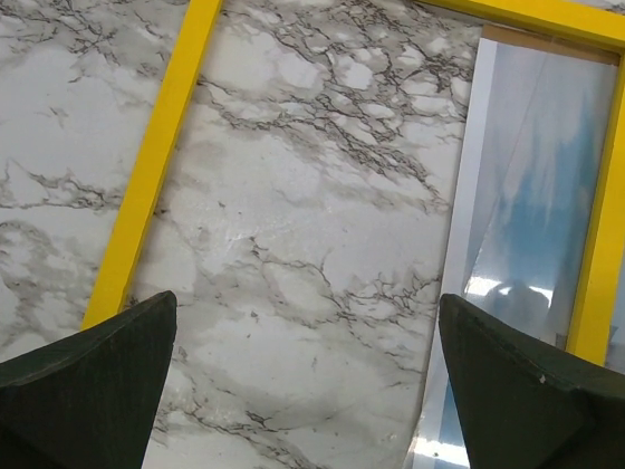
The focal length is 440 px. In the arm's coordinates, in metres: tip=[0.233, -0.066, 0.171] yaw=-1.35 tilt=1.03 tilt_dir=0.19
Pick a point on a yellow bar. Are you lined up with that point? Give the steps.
Yellow bar: at (131, 227)
Where the gripper would land if it went straight down: (305, 310)
Gap right in the picture: about -0.117 m
Gap up in the picture: about 0.054 m
Picture right, in the arm's axes = (cos(yaw), sin(yaw)) = (cos(-1.35), sin(-1.35)) = (0.219, -0.976)
Picture up, in the arm's axes = (-sin(yaw), cos(yaw)) = (0.976, 0.219)
Move = gap right * picture right + gap up * picture up = -0.117 * (0.219, -0.976) + 0.054 * (0.976, 0.219) = (0.027, 0.126) m
Goal = tip + move = (0.233, -0.066) + (0.027, 0.126) = (0.260, 0.060) m
Distance to move = sqrt(0.027^2 + 0.126^2) = 0.129 m
Lined up (within 0.02 m)? 0.129 >= 0.02, so no
